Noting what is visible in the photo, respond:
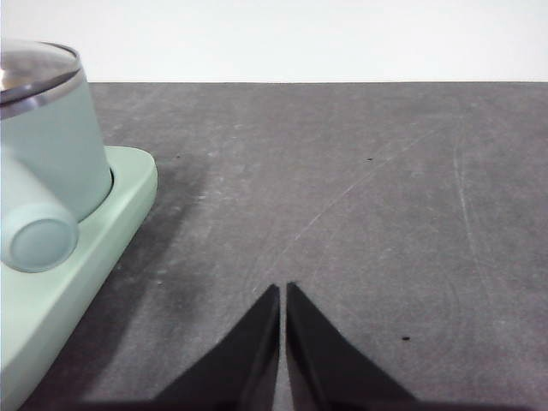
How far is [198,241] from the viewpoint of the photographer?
1.082ft

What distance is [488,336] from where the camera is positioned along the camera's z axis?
247 mm

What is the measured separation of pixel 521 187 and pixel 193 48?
550 mm

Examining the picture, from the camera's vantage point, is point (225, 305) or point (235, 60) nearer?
point (225, 305)

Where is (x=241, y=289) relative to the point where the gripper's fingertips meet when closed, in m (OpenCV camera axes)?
(-0.030, 0.033, 0.160)

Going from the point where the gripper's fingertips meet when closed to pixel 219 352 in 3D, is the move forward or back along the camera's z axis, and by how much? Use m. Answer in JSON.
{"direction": "back", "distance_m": 0.042}

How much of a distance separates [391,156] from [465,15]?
341mm

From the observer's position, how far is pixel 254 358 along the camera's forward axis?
0.259ft

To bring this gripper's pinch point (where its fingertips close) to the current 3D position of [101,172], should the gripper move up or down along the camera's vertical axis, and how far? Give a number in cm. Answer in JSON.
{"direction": "up", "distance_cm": 5.2}

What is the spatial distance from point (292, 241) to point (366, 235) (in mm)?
64

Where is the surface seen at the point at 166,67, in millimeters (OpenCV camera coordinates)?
(-205, -246, 696)

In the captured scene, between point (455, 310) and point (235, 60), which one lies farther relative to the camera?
point (235, 60)

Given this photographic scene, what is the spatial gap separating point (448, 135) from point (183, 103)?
15.53 inches

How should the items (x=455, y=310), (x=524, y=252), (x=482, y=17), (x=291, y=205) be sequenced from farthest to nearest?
1. (x=482, y=17)
2. (x=291, y=205)
3. (x=524, y=252)
4. (x=455, y=310)

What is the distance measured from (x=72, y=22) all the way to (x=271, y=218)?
57.0 cm

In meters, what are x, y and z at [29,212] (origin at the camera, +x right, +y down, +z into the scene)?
(-0.100, 0.003, 0.155)

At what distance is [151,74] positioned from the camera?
0.70 m

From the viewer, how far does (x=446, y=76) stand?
67.5 centimetres

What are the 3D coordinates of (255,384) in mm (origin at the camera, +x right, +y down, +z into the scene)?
(-5, 36, 78)

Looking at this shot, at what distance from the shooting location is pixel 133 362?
0.23 meters

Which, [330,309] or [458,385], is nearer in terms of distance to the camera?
[458,385]

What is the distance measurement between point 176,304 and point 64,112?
0.14m

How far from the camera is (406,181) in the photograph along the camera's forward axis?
1.336 ft

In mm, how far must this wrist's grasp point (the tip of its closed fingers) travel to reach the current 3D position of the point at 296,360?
26

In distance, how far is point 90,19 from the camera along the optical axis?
0.66m

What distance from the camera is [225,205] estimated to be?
37.5cm

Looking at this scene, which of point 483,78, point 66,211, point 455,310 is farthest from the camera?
point 483,78
